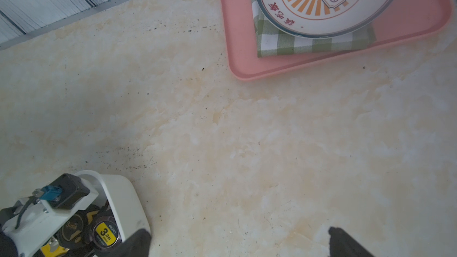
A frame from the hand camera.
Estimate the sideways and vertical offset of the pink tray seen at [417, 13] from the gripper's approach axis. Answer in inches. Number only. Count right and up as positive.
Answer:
9.4, 4.2
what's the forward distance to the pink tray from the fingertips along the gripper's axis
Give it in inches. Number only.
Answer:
9.0
